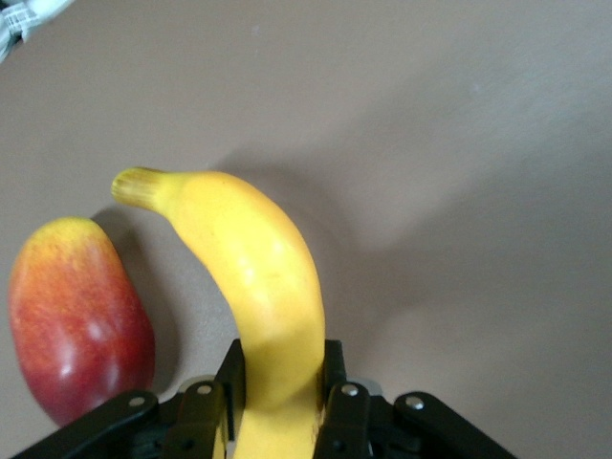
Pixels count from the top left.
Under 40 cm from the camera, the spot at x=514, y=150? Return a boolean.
true
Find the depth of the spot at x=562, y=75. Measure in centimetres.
roughly 19.6 cm
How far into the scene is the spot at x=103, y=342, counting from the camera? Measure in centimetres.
roughly 18.9 cm
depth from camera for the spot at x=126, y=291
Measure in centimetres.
roughly 20.8 cm
